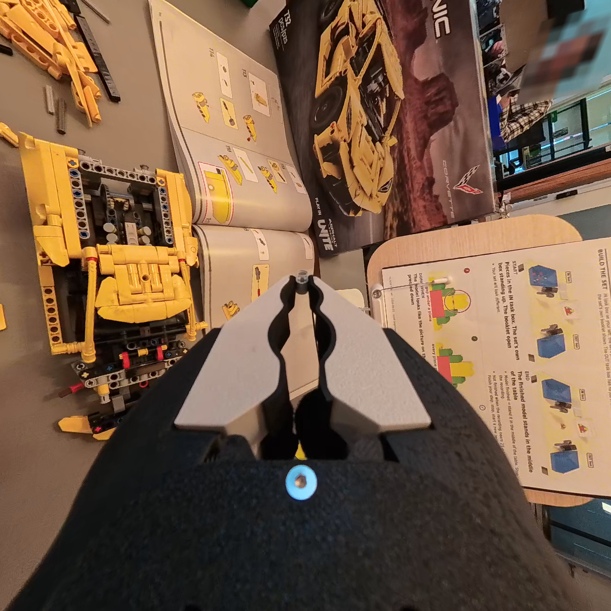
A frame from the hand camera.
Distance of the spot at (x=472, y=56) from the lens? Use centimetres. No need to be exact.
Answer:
28cm
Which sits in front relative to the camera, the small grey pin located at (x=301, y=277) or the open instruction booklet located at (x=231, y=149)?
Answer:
The small grey pin
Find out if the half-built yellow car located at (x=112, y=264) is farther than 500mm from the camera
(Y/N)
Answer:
N
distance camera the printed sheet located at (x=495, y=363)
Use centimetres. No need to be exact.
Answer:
32cm
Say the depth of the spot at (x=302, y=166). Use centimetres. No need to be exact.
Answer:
45cm
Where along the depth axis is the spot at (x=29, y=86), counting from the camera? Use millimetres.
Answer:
219mm
